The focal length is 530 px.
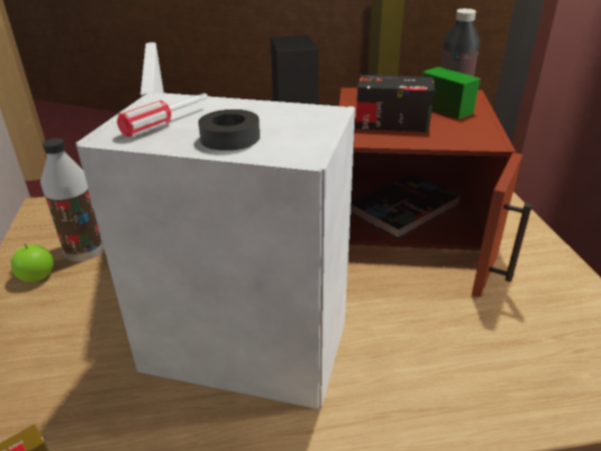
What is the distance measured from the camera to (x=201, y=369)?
25.67 inches

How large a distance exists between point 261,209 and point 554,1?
1.298 m

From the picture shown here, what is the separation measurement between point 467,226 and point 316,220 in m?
0.543

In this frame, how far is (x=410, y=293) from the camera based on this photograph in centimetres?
81.4

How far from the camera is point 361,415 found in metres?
0.628

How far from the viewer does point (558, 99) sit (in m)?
1.566

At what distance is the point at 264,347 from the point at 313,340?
62 mm

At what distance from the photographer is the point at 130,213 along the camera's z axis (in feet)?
1.785

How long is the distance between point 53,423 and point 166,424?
0.135 metres

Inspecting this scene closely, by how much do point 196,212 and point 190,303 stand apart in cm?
12.5

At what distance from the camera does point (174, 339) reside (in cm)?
63.4

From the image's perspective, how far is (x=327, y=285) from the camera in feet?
1.838

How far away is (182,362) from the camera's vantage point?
654 millimetres

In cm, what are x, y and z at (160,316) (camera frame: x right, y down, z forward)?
(-16.4, 10.7, 61.9)

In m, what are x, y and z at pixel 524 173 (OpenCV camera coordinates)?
(0.702, -0.163, 1.687)

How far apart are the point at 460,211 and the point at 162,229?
0.631 m

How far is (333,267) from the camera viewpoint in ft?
1.914

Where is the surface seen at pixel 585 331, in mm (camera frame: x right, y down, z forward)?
(396, 148, 741)
